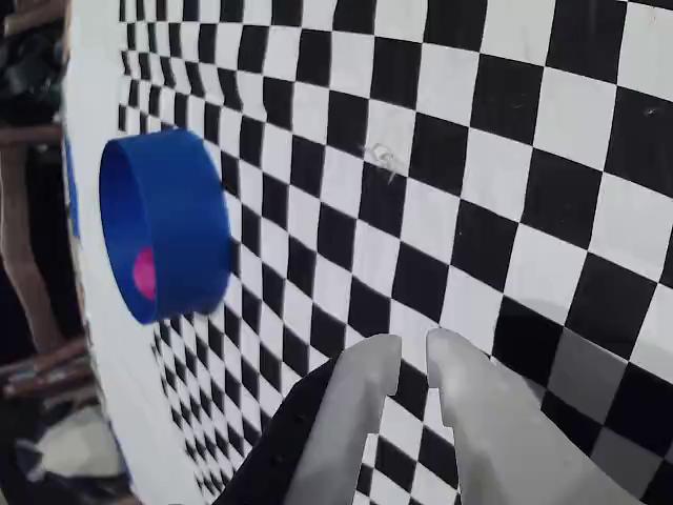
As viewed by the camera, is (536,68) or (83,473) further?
(83,473)

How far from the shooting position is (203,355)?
0.33 meters

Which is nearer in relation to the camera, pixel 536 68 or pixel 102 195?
pixel 536 68

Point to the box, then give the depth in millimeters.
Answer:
[185,226], 248 millimeters

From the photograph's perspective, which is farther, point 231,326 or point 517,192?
point 231,326

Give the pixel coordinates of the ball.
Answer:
[145, 275]

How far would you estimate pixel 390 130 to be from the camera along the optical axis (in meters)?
0.17

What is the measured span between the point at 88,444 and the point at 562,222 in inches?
55.30

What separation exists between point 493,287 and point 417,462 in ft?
0.27

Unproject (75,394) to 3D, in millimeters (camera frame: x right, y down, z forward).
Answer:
(-802, 386, 1280)

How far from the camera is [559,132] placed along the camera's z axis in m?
0.13

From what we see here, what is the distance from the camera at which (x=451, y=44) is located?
145 mm

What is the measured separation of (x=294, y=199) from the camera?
21.4cm

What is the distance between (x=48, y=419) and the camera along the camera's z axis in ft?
3.90

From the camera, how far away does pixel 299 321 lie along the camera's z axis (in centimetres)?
22.9

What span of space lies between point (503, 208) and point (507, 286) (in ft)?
0.07

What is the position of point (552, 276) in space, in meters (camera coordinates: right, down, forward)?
(0.043, 0.007, 0.138)

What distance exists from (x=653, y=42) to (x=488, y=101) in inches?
1.93

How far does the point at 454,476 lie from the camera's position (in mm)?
182
